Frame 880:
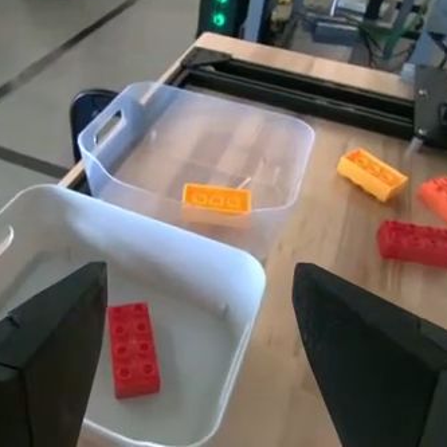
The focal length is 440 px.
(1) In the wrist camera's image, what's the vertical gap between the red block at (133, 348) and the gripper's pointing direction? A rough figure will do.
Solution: Roughly 14 centimeters down.
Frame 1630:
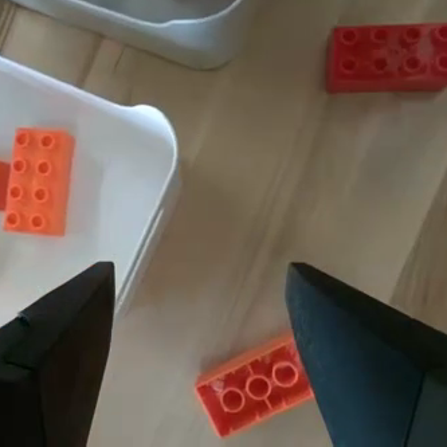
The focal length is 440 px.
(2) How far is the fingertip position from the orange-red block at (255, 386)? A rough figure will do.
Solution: 15 centimeters from the fingertips.
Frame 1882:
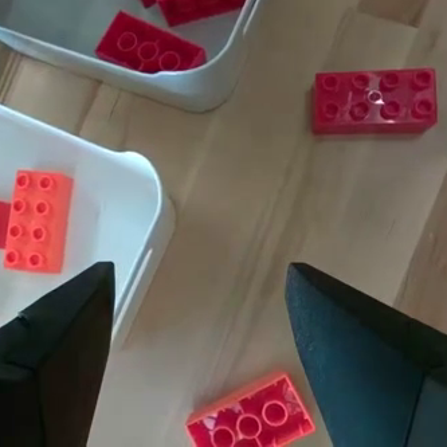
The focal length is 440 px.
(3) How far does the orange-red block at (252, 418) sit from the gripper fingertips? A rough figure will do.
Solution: Roughly 16 centimeters.
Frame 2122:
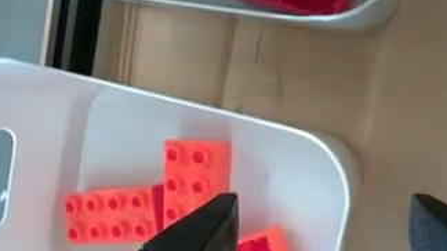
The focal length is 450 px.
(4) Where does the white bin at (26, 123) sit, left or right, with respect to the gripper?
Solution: Left.
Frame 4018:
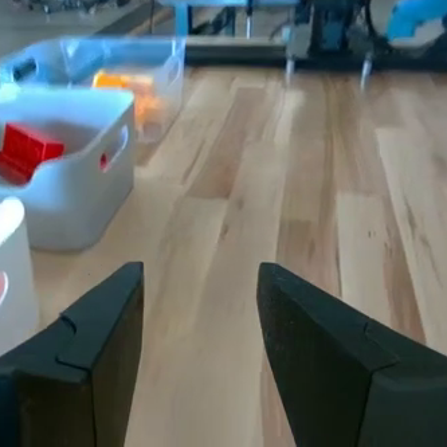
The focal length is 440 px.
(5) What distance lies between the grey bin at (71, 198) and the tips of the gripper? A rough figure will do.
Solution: About 20 centimeters.
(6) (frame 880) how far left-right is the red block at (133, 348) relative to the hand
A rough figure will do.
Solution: Looks like 3 centimeters left.
